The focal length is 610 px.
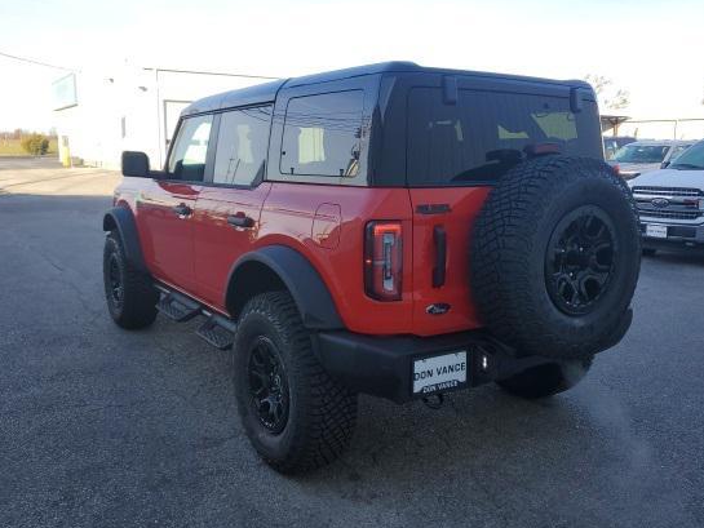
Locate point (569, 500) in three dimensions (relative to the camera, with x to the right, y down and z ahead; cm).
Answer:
(102, 111, 286)

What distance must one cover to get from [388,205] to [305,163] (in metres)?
0.72

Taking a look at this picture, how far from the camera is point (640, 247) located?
289 cm

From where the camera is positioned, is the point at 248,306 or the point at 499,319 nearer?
the point at 499,319

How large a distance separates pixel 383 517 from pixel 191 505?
2.86 ft

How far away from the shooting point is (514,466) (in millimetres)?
3168

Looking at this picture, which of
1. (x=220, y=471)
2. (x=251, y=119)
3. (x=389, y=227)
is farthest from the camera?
(x=251, y=119)

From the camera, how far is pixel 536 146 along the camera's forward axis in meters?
3.05

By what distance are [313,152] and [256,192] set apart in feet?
1.62

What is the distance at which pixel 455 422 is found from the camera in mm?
3656

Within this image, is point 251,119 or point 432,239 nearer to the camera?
point 432,239

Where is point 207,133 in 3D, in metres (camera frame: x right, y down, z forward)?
(-1.00, -0.91, 4.27)

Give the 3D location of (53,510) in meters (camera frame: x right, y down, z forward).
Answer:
(-1.32, 1.10, 2.79)

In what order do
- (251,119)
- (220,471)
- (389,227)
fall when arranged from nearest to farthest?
(389,227) → (220,471) → (251,119)

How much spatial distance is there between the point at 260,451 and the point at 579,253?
185 centimetres

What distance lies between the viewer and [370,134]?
2673mm

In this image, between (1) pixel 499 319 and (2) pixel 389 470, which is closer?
(1) pixel 499 319

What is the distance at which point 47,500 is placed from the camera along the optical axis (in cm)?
287

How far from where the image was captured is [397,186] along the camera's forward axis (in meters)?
2.63

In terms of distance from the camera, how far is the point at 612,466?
3.15 m

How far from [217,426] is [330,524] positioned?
46.0 inches

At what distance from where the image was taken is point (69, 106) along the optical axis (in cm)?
4700

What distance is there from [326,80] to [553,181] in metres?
1.23
